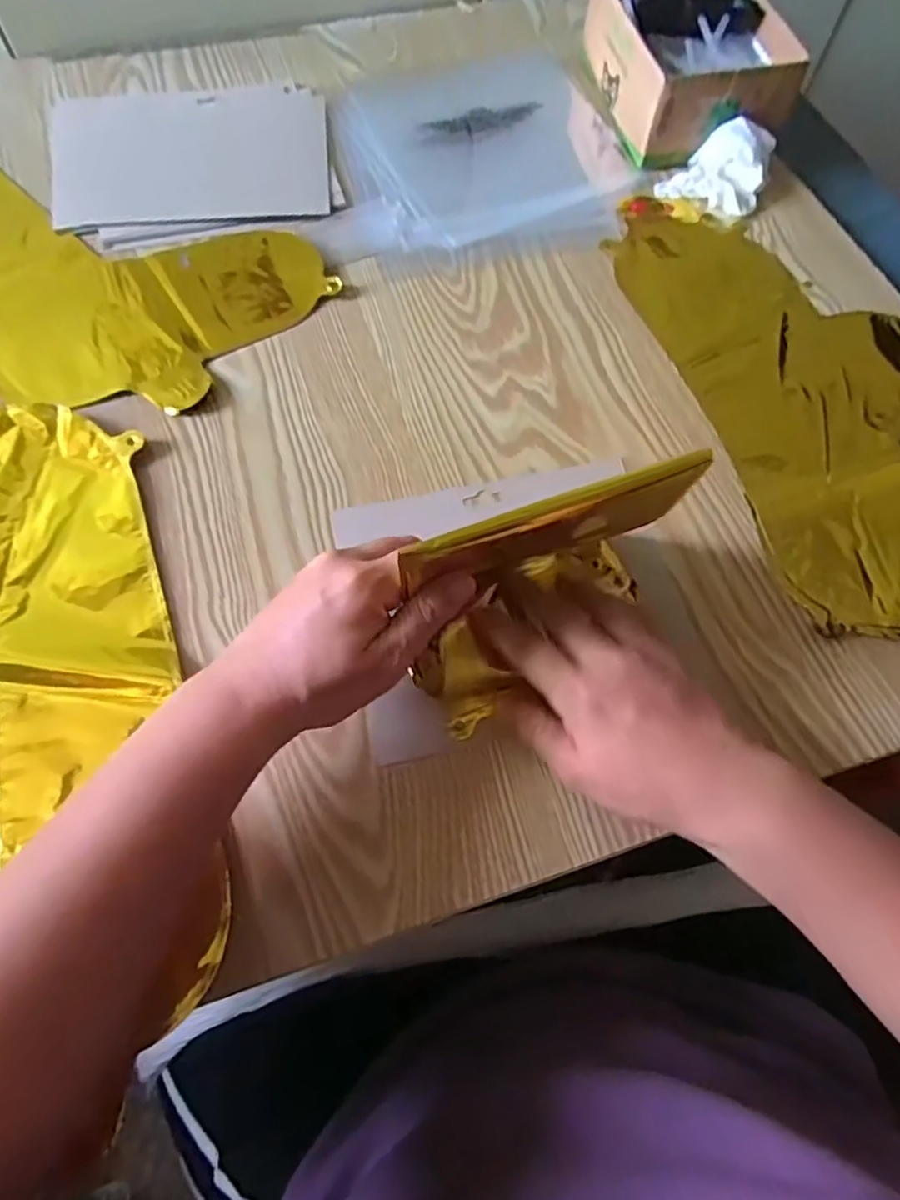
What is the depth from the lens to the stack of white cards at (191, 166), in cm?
55.8
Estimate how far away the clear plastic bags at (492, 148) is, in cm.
57.9
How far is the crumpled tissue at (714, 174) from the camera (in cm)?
54.5
